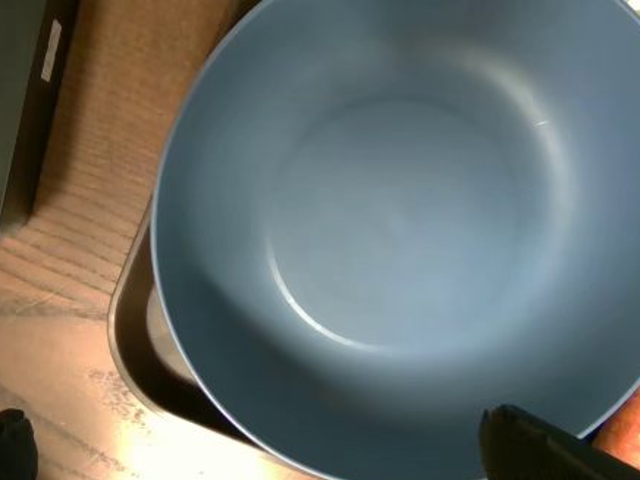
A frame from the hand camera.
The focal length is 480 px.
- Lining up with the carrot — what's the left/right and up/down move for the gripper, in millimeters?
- right: 174 mm, then down: 93 mm
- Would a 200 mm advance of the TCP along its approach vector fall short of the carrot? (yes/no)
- no
